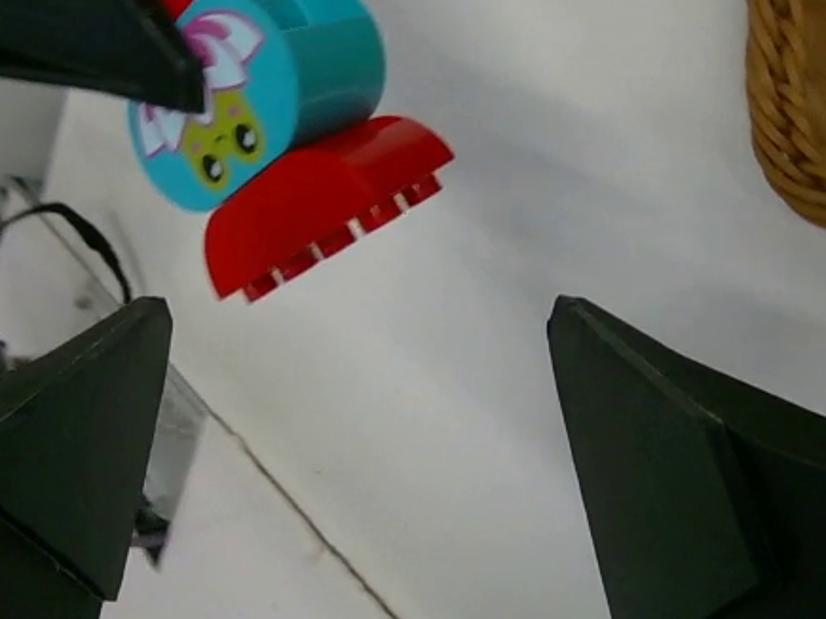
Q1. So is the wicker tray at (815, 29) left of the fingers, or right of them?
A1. Right.

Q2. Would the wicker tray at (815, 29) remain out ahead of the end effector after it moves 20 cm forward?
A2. No.

